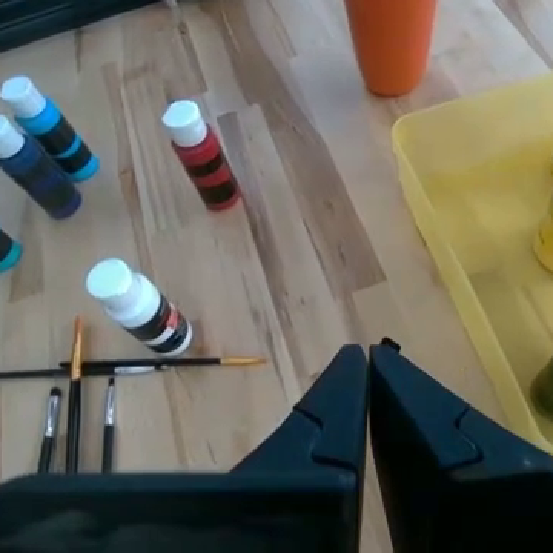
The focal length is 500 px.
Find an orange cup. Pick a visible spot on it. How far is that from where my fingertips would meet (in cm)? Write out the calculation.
Where the fingertips would meet: at (373, 362), depth ≈ 10.9 cm
Orange cup: at (392, 23), depth ≈ 38.9 cm
Forward = object depth − fingertip depth = 38.9 − 10.9 = 28.0 cm
Right of the fingertips ≈ 4.2 cm
Down from the fingertips ≈ -21.8 cm
Straight-line distance = √(forward² + right² + down²) = √(28.0² + 4.2² + (-21.8)²) = 35.7 cm
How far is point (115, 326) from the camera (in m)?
0.39
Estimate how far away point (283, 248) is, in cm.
40.9
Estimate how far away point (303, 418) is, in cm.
7.0
